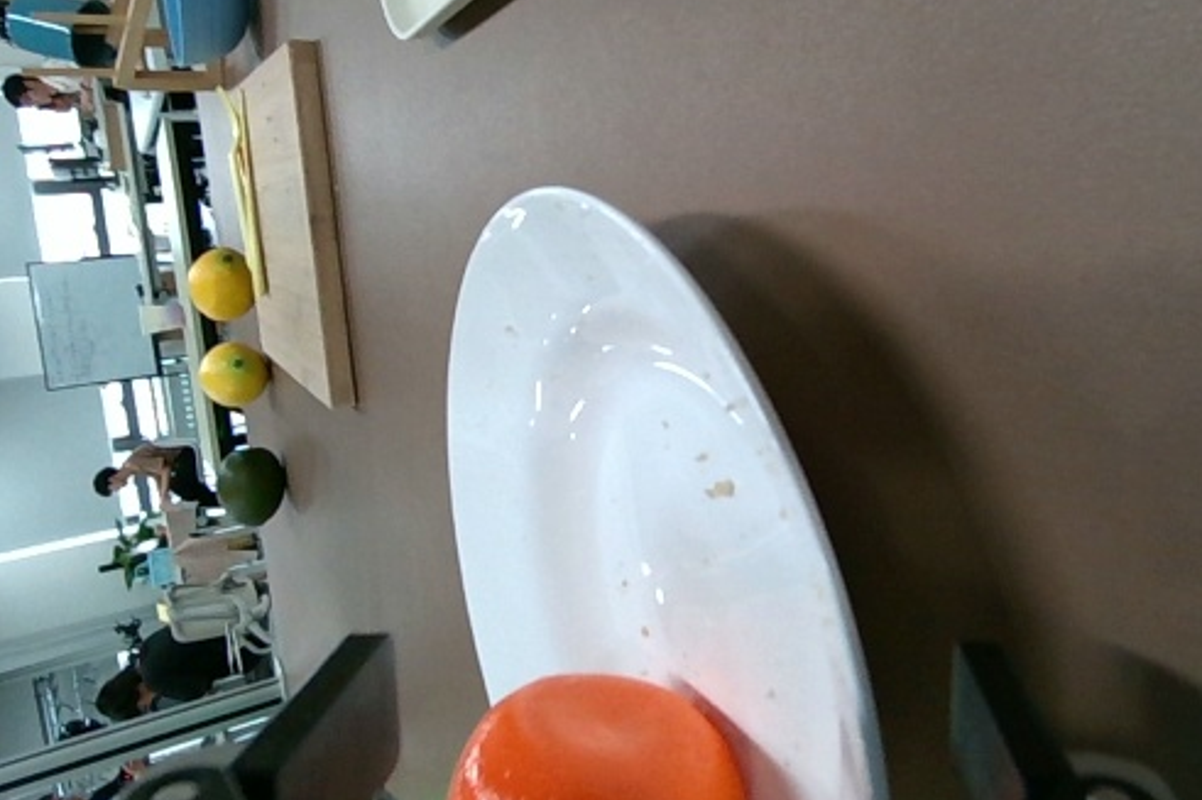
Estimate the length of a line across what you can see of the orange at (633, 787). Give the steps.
Physical size ≈ 7.2 cm
Endpoints: (451, 787), (742, 787)
Apparent size = 742 - 451 = 291 px
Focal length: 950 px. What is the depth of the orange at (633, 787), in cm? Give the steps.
Depth = focal length × physical size / apparent size = 950 × 7.2 / 291 = 23.5 cm
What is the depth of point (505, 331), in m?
0.290
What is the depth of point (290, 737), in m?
0.118
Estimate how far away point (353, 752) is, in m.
0.133
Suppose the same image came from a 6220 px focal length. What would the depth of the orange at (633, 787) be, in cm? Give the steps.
Depth = focal length × physical size / apparent size = 6220 × 7.2 / 291 = 153.9 cm
